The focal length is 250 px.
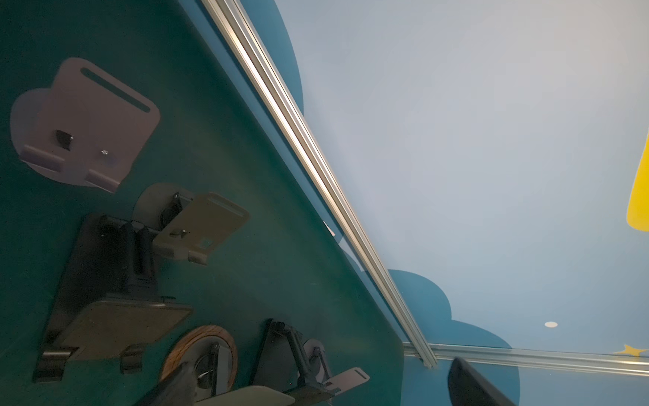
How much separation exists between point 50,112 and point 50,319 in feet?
0.491

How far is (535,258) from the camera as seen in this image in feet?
1.555

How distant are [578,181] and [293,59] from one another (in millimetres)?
442

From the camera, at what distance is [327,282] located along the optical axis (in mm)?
522

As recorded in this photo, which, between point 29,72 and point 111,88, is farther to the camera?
point 29,72

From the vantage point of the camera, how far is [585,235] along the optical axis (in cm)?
41.6

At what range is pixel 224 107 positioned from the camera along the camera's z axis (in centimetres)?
39.1

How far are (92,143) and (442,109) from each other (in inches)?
15.33

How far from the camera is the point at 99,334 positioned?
6.75 inches

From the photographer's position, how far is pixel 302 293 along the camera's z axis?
1.477ft

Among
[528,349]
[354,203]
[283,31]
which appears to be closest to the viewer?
[283,31]

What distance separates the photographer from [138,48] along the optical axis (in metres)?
0.305

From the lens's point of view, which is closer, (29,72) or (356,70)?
(29,72)

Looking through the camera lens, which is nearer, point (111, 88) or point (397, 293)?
point (111, 88)

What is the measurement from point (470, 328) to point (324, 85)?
2.322ft

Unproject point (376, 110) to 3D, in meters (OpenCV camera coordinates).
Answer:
(0.079, -0.126, 0.391)

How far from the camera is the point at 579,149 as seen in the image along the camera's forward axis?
344 millimetres

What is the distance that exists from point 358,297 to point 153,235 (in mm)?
504

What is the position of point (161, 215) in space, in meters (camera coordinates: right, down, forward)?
(-0.184, 0.015, 0.279)

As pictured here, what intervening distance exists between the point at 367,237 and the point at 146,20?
455 millimetres

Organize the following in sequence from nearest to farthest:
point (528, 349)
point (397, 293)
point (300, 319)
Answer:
point (300, 319), point (397, 293), point (528, 349)

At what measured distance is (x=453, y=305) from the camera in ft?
2.094

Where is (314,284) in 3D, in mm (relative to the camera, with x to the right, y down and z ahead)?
(-19, 155, 485)
